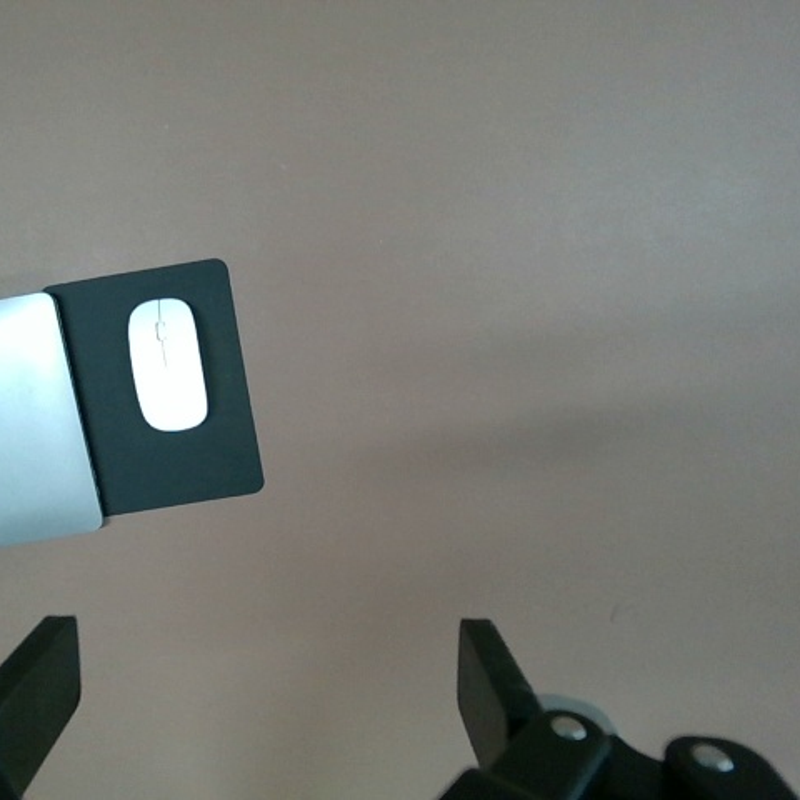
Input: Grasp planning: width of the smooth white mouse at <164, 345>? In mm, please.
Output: 58mm
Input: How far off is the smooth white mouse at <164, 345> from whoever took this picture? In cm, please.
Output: 55.3cm
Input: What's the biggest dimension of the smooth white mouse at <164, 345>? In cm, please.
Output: 11.4cm
